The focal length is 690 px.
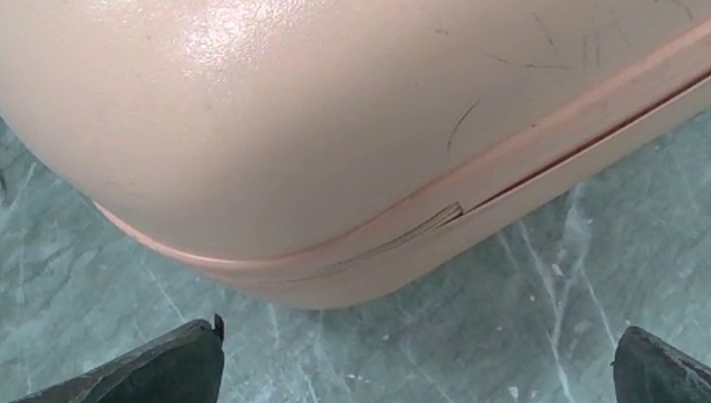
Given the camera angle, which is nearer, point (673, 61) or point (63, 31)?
point (63, 31)

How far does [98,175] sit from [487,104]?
0.110 meters

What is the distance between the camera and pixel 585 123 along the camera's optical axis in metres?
0.225

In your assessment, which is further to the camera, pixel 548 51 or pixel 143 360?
pixel 548 51

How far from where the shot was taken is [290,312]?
1.235 ft

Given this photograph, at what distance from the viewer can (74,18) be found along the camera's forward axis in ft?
0.617

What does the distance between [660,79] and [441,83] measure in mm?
87

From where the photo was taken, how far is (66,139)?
0.651 feet

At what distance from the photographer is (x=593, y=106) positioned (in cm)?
22.0

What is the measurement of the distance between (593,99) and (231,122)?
114 millimetres

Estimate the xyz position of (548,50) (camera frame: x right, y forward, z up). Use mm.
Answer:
(56, 196, 43)

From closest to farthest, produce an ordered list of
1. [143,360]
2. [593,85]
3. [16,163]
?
[143,360], [593,85], [16,163]

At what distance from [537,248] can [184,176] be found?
0.221 meters

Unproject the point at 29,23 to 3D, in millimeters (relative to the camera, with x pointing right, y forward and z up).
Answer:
(-84, 194, 46)

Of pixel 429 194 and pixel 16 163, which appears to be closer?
pixel 429 194

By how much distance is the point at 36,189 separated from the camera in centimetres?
44.5

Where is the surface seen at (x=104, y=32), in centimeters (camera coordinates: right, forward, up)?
(-6.2, 18.6, 4.2)

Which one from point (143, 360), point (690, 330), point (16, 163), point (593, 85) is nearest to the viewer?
point (143, 360)

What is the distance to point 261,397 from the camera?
0.364 metres

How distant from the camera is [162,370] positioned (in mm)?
121

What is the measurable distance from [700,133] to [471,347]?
0.171m

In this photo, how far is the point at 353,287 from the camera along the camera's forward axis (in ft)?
0.842

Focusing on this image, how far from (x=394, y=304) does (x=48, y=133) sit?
0.207 metres
